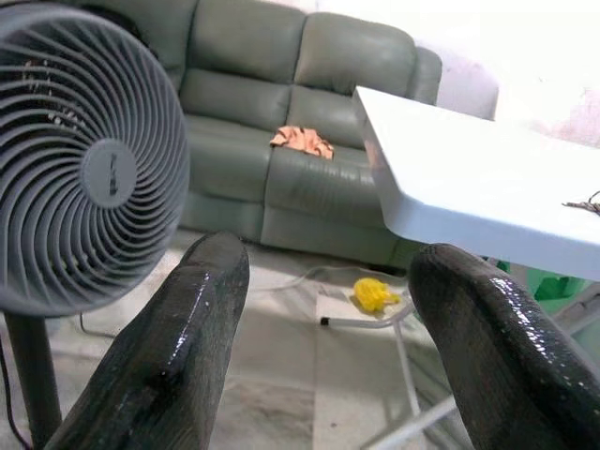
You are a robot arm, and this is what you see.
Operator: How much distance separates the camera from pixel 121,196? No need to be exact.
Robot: about 14 inches
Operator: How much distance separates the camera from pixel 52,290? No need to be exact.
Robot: about 12 inches
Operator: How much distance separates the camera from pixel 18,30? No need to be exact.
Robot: about 11 inches
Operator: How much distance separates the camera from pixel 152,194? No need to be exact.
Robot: about 16 inches
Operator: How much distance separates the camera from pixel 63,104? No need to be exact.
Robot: about 12 inches
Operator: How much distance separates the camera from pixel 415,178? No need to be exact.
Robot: about 17 inches
